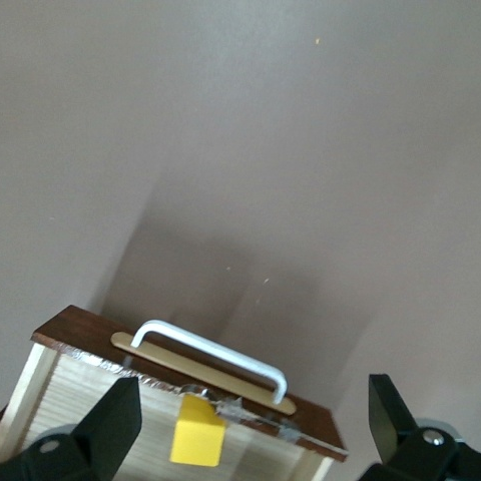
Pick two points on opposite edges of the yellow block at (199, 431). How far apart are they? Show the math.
Actual size ≈ 4.8 cm
Edges: (176, 427), (223, 436)
Size in the image = √((223 − 176)² + (436 − 427)²) = 48 px
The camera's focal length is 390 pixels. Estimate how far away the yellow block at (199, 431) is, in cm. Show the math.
Distance from the camera = focal length × actual size ÷ size in the image = 390 × 4.8 ÷ 48 = 39.0 cm
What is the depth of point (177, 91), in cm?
47.8
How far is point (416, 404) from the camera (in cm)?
60.6
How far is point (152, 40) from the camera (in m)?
0.463
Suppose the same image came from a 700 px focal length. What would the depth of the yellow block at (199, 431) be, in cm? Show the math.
Distance from the camera = focal length × actual size ÷ size in the image = 700 × 4.8 ÷ 48 = 70.0 cm
